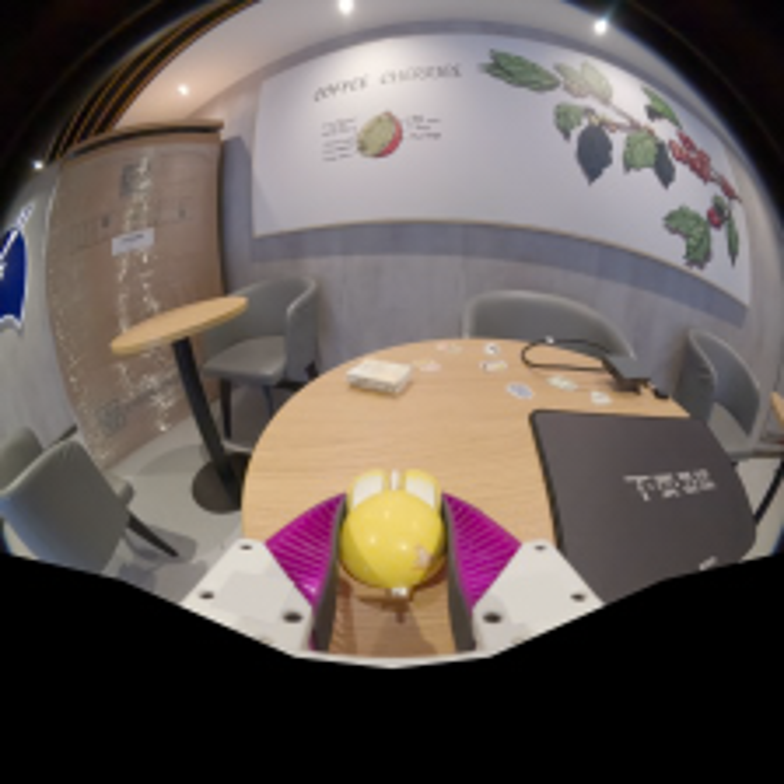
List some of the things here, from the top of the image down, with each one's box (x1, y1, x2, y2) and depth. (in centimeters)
1. gray chair: [203, 276, 318, 438]; 158.7 cm
2. gray chair: [462, 290, 634, 357]; 103.7 cm
3. black power adapter: [602, 354, 651, 392]; 32.7 cm
4. white small box: [346, 360, 413, 396]; 35.7 cm
5. white sticker: [508, 382, 532, 399]; 35.3 cm

